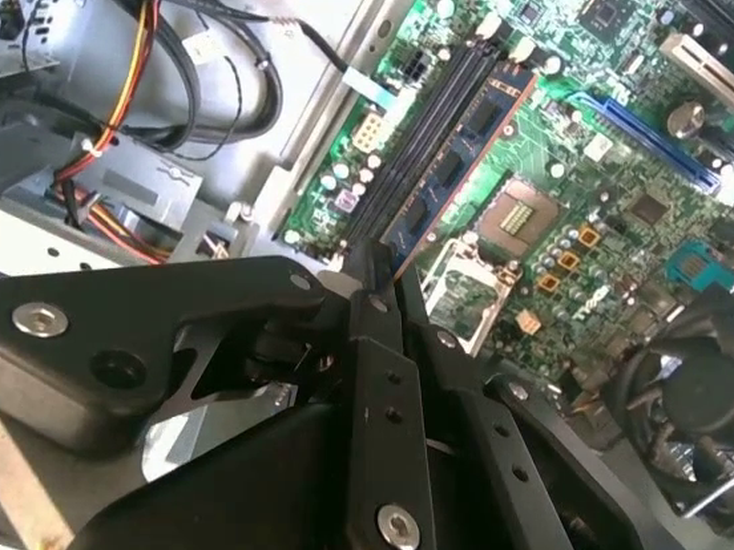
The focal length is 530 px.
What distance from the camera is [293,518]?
0.065m

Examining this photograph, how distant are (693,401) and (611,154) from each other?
14.2 centimetres

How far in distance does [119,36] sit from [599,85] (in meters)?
0.256

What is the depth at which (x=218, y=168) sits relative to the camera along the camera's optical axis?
311mm

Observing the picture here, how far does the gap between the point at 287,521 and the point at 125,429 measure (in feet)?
0.077

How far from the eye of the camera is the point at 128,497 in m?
0.059

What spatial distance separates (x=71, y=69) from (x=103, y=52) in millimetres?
21

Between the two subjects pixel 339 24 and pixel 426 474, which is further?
pixel 339 24

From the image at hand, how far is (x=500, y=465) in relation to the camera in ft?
0.260

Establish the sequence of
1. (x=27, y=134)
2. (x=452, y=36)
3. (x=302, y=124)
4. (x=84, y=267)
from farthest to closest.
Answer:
(x=302, y=124)
(x=452, y=36)
(x=27, y=134)
(x=84, y=267)

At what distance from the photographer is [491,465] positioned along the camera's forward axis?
0.079 metres

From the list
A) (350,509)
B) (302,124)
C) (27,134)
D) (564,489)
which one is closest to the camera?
(350,509)

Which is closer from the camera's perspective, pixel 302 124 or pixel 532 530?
pixel 532 530

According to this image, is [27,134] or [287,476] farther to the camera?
[27,134]

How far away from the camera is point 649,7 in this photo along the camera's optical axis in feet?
0.880

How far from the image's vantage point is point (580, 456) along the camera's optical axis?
0.100 metres

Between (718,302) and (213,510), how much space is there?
30.1 centimetres

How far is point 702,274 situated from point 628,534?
284mm

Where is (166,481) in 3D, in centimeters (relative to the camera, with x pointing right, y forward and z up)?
(-2.4, 6.3, -2.5)

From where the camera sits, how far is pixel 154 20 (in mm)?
234

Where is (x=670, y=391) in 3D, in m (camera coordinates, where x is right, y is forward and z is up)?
(0.164, 0.281, -0.063)

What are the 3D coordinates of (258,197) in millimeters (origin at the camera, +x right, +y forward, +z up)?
(-64, 310, 46)

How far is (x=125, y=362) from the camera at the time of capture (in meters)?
0.070
